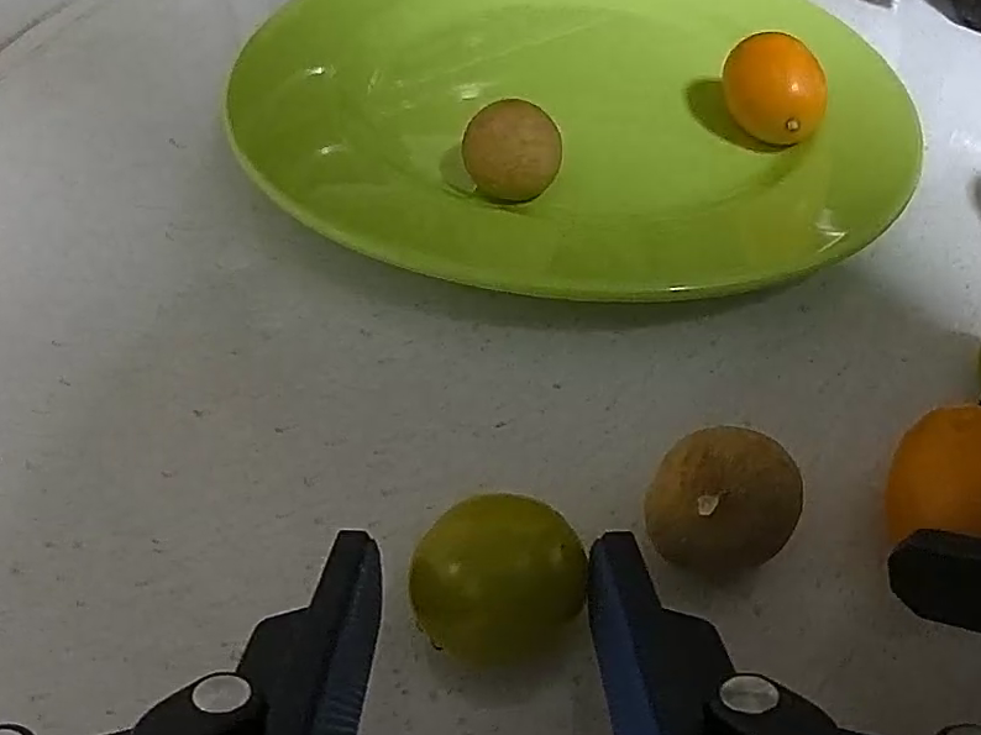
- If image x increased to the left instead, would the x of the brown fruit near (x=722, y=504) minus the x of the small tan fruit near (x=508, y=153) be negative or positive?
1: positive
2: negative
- 2
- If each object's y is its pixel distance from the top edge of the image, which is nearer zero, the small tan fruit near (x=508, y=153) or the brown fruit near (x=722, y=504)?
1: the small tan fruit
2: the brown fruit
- 1
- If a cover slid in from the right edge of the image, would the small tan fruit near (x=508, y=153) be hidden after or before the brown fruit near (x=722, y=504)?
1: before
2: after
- 2
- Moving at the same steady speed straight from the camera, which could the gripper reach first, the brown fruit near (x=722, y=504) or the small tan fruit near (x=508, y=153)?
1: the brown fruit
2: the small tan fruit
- 1
